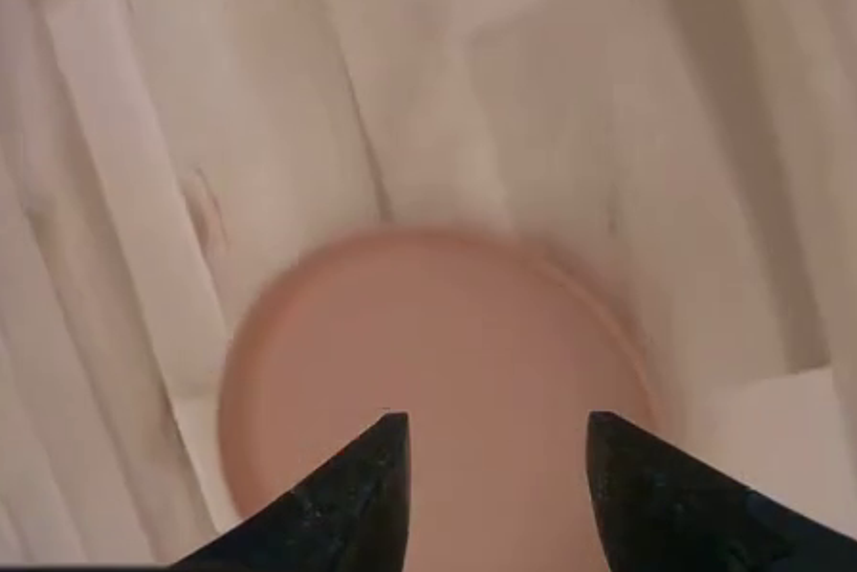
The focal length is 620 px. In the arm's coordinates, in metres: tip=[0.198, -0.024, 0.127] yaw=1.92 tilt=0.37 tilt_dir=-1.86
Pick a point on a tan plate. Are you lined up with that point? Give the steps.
Tan plate: pixel (423, 324)
Where the gripper would land: (583, 322)
Gap right in the picture: about -0.067 m
Gap up in the picture: about -0.003 m
Picture right, in the arm's axes = (cos(yaw), sin(yaw)) = (cos(1.92), sin(1.92)) = (-0.342, 0.940)
Picture up, in the arm's axes = (-sin(yaw), cos(yaw)) = (-0.940, -0.342)
Move = gap right * picture right + gap up * picture up = -0.067 * (-0.342, 0.940) + (-0.003) * (-0.940, -0.342) = (0.026, -0.062) m
Goal = tip + move = (0.198, -0.024) + (0.026, -0.062) = (0.224, -0.086) m
Distance to move = sqrt(0.026^2 + (-0.062)^2) = 0.067 m
Lined up (within 0.02 m)? 0.067 >= 0.02, so no
